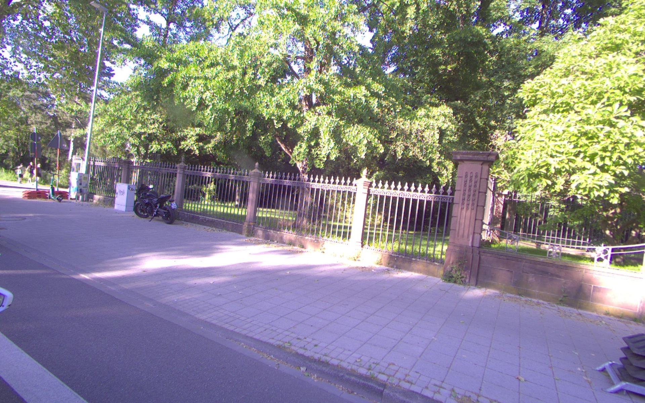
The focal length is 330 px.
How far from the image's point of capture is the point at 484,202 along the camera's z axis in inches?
272

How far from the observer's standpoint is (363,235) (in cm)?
845

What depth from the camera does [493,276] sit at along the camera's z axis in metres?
6.81

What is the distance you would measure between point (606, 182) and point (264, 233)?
790 centimetres

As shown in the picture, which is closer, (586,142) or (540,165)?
(586,142)

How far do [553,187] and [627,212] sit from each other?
4.04 m

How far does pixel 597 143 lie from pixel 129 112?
60.2 feet

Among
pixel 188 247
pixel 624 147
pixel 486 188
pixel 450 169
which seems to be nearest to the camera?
pixel 624 147

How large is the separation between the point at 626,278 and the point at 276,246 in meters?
7.41

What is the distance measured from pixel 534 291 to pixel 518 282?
31cm

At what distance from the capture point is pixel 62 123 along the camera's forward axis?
74594 mm

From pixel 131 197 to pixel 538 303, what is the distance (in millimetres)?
13690

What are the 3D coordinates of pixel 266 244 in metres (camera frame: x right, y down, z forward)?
(-1.59, 0.92, 9.17)

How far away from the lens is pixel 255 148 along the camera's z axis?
2736cm

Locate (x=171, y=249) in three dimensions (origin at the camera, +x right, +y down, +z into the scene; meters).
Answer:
(-3.49, 0.86, 7.58)

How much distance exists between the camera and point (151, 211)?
11139 mm

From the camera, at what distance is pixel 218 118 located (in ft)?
33.6

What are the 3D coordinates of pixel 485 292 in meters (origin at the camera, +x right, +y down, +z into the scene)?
(3.23, 1.56, 6.60)

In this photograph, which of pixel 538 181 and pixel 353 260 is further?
pixel 353 260

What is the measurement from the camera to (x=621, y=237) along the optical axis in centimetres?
809

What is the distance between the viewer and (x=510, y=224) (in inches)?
863

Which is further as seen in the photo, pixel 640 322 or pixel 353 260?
pixel 353 260

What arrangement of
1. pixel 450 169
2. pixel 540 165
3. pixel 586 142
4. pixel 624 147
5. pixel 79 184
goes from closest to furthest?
pixel 624 147
pixel 586 142
pixel 540 165
pixel 450 169
pixel 79 184
